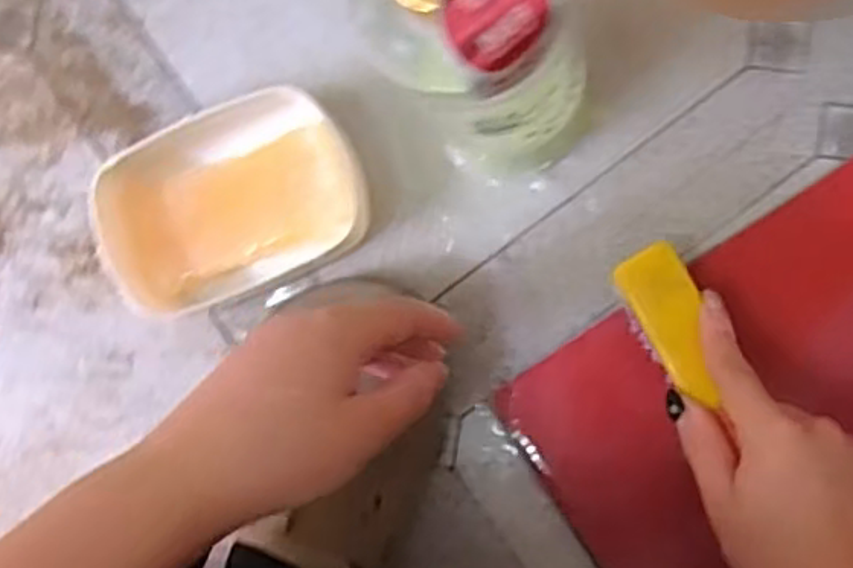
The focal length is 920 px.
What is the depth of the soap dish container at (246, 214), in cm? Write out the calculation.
Endpoints: (98, 254), (355, 150)
True size ≈ 13.3 cm
Apparent size = √((355 - 98)² + (254 - 150)²) = 277 px
Depth = focal length · true size / apparent size = 920 · 13.3 / 277 = 44.2 cm
